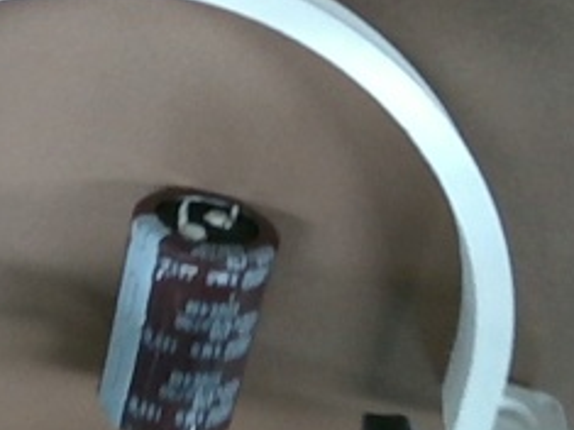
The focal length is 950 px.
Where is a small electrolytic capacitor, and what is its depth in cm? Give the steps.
Position in the image: (191, 316)
Opposite edges: (115, 307), (252, 334)
Size in the image = sqrt((252 - 115)^2 + (334 - 307)^2) = 140 px
True size ≈ 2.8 cm
Distance from the camera = focal length * true size / size in the image = 950 * 2.8 / 140 = 19.0 cm
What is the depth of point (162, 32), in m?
0.19
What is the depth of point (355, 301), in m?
0.21
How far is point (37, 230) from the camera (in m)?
0.21
